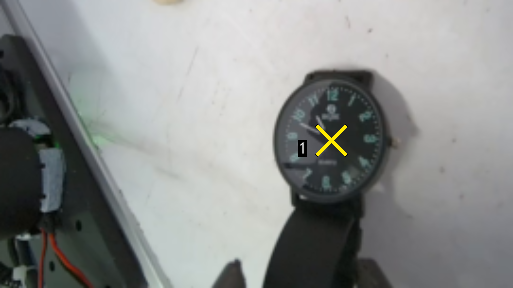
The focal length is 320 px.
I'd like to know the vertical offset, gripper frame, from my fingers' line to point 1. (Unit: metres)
up by 0.028
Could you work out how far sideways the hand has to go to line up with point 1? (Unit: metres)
right by 0.011
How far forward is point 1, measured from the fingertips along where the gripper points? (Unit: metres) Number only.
0.027
